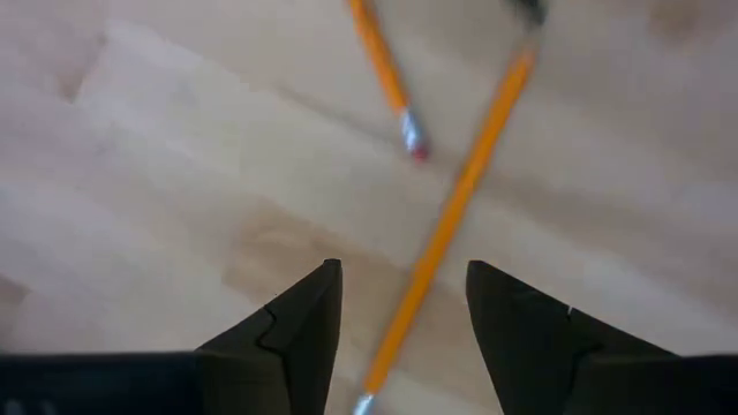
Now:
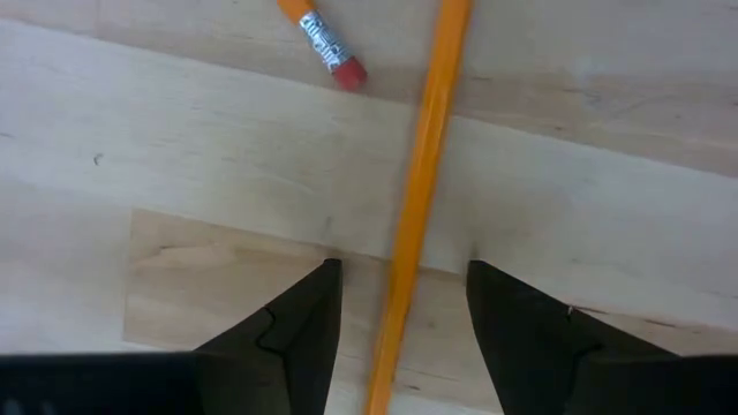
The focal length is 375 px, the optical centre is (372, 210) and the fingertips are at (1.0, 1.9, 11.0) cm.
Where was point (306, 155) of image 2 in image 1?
[378, 194]
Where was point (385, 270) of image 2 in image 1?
[406, 278]
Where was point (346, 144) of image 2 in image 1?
[406, 195]
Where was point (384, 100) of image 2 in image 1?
[434, 177]
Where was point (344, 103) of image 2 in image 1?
[411, 168]
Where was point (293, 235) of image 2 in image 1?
[353, 240]
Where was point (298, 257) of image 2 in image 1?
[352, 254]
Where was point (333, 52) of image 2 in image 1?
[414, 135]
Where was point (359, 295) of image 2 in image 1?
[381, 292]
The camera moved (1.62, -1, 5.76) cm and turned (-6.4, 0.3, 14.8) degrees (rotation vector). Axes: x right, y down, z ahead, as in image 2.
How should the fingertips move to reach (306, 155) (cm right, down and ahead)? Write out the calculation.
Same point in image 1: (378, 194)
Lens distortion: small
With the camera's turn undone = (378, 194) rotated by (6.4, -0.3, -14.8) degrees = (366, 151)
Parallax in x = 366 − 306 = 60 px
Pixels from centre = 366 − 372 = -6 px
Depth = (focal length × move right − pixels from centre × move ahead) / parallax = (375 × 1.62 − (-6) × 5.76) / 60 = (607.5 − (-34.56)) / 60 = 642.06 / 60 = 10.7 cm
Right of the camera = (x − centre x) × depth / focal length = (306 − 372) × 10.7 / 375 = -1.9 cm
Down from the camera = (y − centre y) × depth / focal length = (155 − 210) × 10.7 / 375 = -1.6 cm
From the fingertips = (right, down, depth) − fingertips = (-1.9, -1.6, 10.7) − (1.0, 1.9, 11.0) = (-2.9, -3.5, -0.3) cm
Between the fingers? no
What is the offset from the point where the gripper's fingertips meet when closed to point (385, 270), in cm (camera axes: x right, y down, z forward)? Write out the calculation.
Same point in image 1: (406, 278)
Lens distortion: small
With the camera's turn undone = (406, 278) rotated by (6.4, -0.3, -14.8) degrees = (414, 225)
Parallax in y = 225 − 270 = -45 px
Pixels from centre = 225 − 210 = 15 px
Depth = (focal length × move down − pixels from centre × move ahead) / parallax = (375 × (-1) − 15 × 5.76) / (-45) = (-375 − 86.4) / (-45) = -461.4 / (-45) = 10.3 cm
Right of the camera = (x − centre x) × depth / focal length = (385 − 372) × 10.3 / 375 = 0.4 cm
Down from the camera = (y − centre y) × depth / focal length = (270 − 210) × 10.3 / 375 = 1.6 cm
From the fingertips = (right, down, depth) − fingertips = (0.4, 1.6, 10.3) − (1.0, 1.9, 11.0) = (-0.6, -0.3, -0.7) cm
Between the fingers? yes
